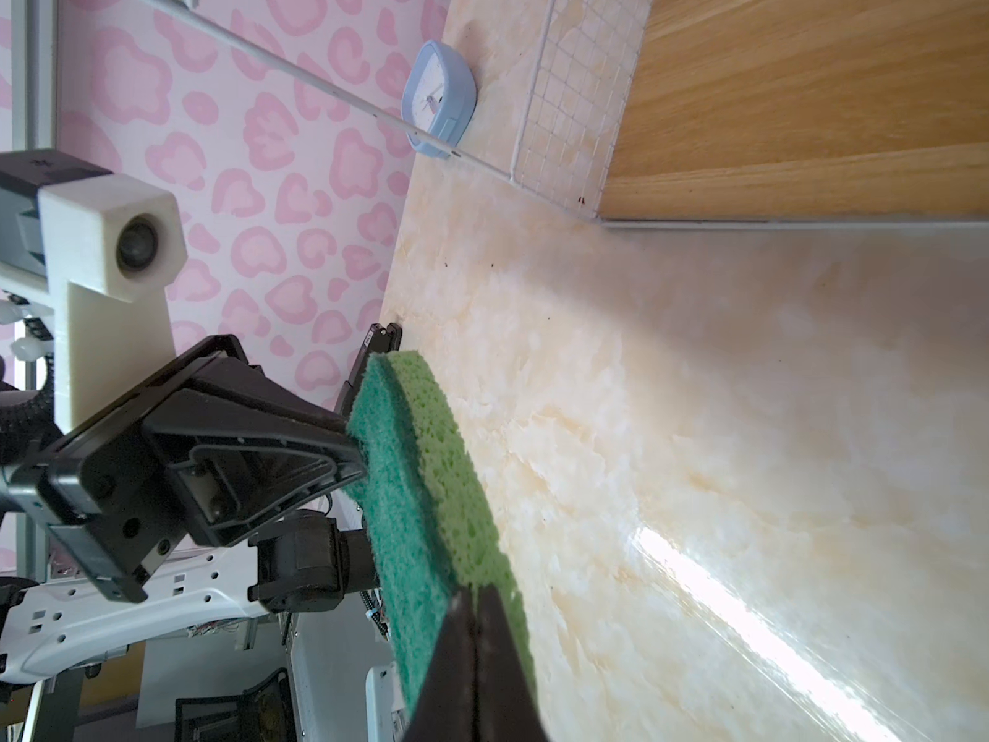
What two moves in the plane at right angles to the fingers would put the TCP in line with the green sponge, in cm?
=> Shift 1.6 cm to the left and 0.4 cm up.
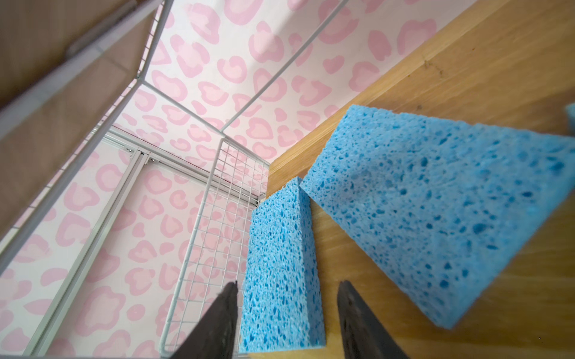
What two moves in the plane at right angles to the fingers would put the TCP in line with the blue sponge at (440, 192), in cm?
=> Shift 7.7 cm to the right and 3.8 cm up.
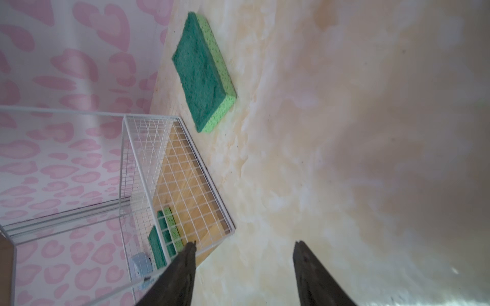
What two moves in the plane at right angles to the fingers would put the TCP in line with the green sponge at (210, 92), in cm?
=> Shift 3.9 cm to the left and 5.9 cm up.
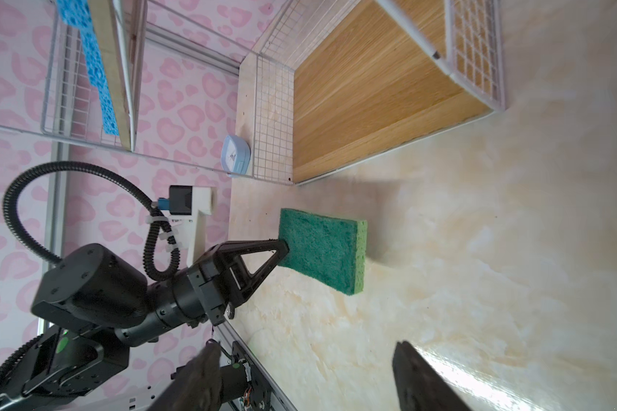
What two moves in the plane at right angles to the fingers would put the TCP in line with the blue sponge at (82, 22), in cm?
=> Shift 11.7 cm to the left and 11.5 cm up.
